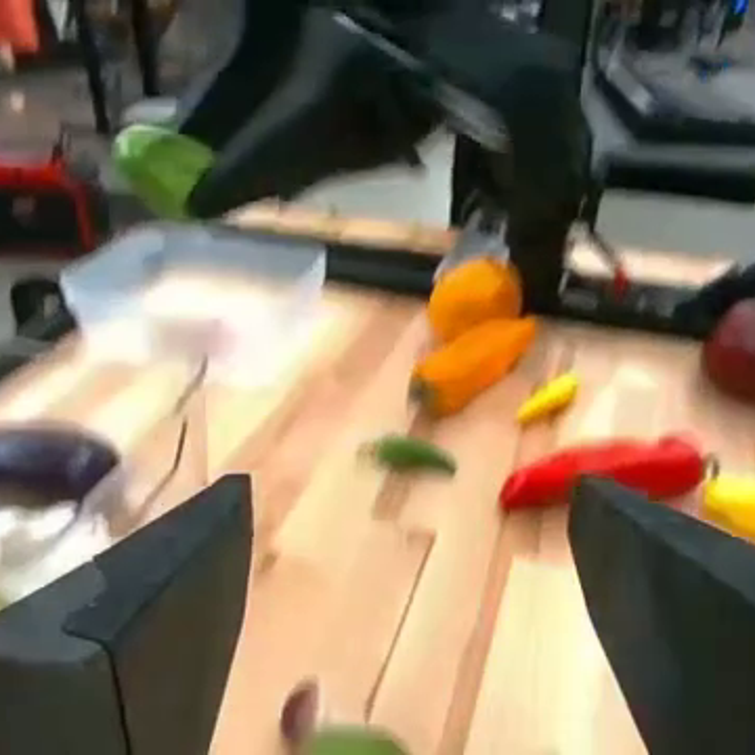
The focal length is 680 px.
(1) Suppose the glossy purple eggplant near (49, 462) is rotated so it points at the green pepper near (410, 454). Does it then point right or left in the camera's view?
Solution: Right.
(2) With the camera's leftward direction counted as positive, is the sideways correction the gripper needs to line up with the glossy purple eggplant near (49, 462) positive or negative?
Solution: Positive.
